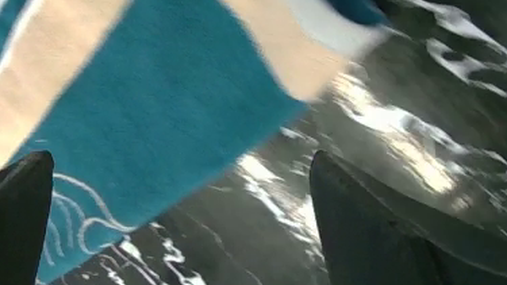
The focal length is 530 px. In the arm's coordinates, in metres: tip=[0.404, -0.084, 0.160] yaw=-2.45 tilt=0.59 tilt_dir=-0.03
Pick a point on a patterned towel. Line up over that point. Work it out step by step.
Patterned towel: at (171, 15)
Going straight down, the gripper lands at: (315, 9)
Gap right in the image ≈ -0.080 m
Gap up in the image ≈ -0.013 m
Image right, in the arm's axes = (cos(yaw), sin(yaw)) = (cos(-2.45), sin(-2.45)) = (-0.770, -0.638)
Image up, in the arm's axes = (-sin(yaw), cos(yaw)) = (0.638, -0.770)
Move = gap right · image right + gap up · image up = -0.080 · (-0.770, -0.638) + (-0.013) · (0.638, -0.770) = (0.053, 0.061) m
Goal = tip + move = (0.404, -0.084) + (0.053, 0.061) = (0.457, -0.023) m
Distance to move = √(0.053² + 0.061²) = 0.081 m
Already lined up (within 0.02 m)? 0.081 ≥ 0.02, so no
